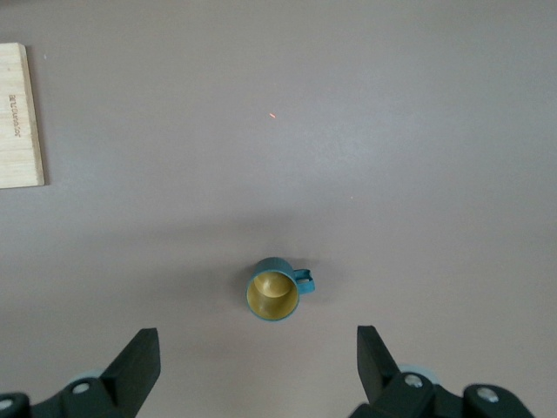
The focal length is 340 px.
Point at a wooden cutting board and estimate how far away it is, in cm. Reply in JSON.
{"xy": [19, 113], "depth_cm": 57.3}
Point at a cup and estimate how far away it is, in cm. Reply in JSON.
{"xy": [274, 292], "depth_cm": 59.9}
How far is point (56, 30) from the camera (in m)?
0.57
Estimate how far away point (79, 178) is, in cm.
59.4
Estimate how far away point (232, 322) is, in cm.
61.1
